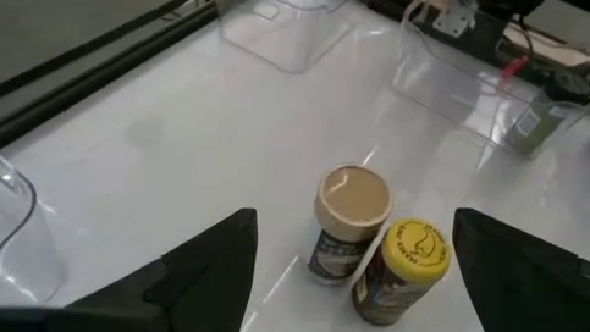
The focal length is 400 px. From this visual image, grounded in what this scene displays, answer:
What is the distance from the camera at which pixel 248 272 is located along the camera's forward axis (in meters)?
0.098

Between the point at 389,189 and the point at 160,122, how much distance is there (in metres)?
0.287

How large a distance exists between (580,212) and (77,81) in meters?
0.622

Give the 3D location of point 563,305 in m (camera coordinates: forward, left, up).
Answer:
(0.063, -0.044, -0.023)

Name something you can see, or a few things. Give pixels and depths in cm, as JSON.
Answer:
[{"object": "tan lid", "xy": [353, 203], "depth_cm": 29.4}, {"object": "yellow lid", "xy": [412, 252], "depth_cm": 27.4}]

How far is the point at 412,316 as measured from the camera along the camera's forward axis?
0.359 m

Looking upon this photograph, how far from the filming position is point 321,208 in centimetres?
29.4

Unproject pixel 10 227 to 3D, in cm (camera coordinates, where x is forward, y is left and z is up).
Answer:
(36.8, 25.3, -5.5)

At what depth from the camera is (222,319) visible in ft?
0.271

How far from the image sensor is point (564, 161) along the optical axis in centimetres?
51.5

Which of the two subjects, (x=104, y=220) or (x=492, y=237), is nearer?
(x=492, y=237)

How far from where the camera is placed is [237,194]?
0.419 meters

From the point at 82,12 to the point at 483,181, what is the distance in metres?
2.186

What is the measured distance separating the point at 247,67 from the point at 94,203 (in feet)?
0.863

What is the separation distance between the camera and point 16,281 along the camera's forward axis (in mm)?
341

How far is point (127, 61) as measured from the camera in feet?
1.667

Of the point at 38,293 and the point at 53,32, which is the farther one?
the point at 53,32

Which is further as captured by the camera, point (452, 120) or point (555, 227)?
point (452, 120)
